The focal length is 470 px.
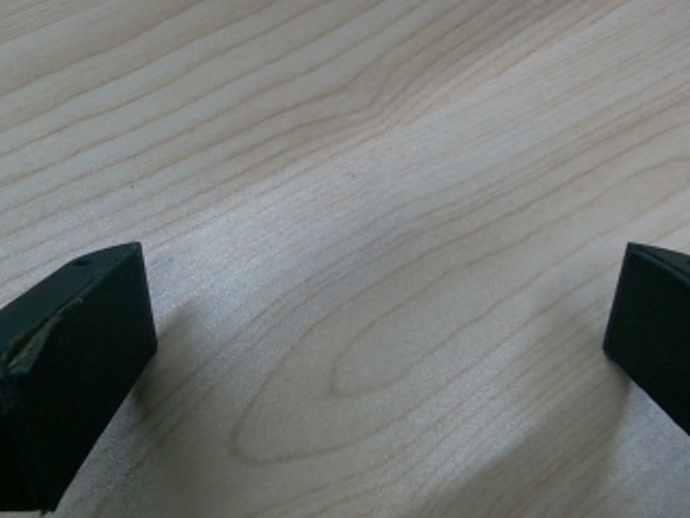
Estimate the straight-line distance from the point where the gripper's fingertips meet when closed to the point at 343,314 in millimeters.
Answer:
47

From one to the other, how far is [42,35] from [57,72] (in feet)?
0.034

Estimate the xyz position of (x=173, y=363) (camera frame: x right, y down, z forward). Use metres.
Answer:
(-0.024, 0.014, 0.065)

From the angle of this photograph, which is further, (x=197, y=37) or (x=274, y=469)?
(x=197, y=37)

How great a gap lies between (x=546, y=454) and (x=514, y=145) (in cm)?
4.9

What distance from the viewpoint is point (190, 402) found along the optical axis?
6.3cm

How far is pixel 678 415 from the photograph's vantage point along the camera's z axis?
53 mm

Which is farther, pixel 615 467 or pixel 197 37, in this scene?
pixel 197 37

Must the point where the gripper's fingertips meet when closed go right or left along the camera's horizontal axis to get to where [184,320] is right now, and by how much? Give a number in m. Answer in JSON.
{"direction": "left", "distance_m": 0.032}

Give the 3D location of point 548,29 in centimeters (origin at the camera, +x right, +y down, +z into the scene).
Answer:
(3.9, -4.4, 9.0)

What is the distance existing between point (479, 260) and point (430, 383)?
2.0 cm

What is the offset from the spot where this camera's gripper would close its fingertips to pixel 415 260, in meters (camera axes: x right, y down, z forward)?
(0.002, -0.007, -0.043)

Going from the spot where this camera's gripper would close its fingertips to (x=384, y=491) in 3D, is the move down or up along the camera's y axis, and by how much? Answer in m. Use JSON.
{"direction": "down", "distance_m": 0.022}

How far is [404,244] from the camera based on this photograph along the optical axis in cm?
7.2

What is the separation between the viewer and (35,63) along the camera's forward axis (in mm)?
85

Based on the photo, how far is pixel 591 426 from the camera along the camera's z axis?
6.3cm

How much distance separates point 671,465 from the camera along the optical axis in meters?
0.062

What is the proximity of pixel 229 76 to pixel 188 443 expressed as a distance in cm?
6.1

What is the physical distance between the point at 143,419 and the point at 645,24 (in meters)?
0.113

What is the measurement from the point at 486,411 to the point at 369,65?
0.062 meters

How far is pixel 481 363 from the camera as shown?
0.066m

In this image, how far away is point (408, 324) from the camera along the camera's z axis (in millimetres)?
67

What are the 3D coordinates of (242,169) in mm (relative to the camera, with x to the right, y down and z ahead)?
(-17, -15, 77)

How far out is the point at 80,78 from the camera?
0.083 m
